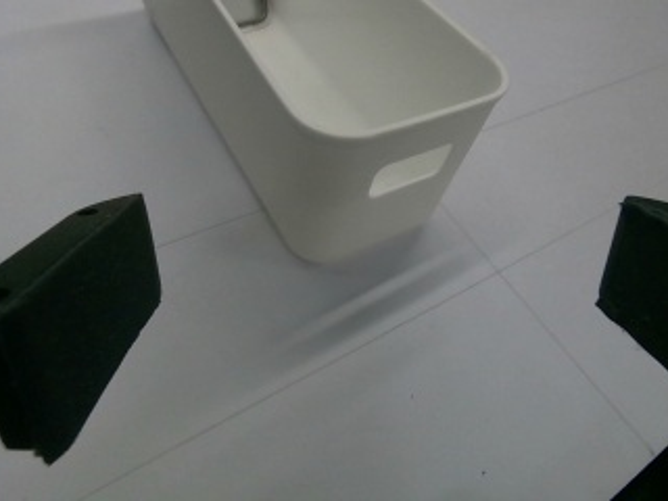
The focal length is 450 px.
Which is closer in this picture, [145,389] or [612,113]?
[145,389]

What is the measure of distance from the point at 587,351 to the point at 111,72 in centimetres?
33.0

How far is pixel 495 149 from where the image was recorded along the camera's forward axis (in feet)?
0.986

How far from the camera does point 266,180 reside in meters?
0.219

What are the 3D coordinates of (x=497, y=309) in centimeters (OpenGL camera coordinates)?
(8.5, -3.1, -23.0)

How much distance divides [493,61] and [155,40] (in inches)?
9.71

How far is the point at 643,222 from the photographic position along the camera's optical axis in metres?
0.077

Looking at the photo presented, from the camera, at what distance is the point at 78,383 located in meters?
0.069

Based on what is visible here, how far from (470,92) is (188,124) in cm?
17.0

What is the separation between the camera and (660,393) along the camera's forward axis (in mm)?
214

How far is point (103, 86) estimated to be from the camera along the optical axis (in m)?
0.292

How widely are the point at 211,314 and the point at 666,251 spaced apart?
182mm

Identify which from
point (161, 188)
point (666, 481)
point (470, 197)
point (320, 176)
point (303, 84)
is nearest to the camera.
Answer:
point (320, 176)

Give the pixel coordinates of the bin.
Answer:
(326, 115)

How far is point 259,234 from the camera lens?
0.241 m

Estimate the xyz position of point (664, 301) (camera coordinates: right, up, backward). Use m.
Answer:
(0.056, -0.009, -0.074)

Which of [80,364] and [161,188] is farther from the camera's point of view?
[161,188]

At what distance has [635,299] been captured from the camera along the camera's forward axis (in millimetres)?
80
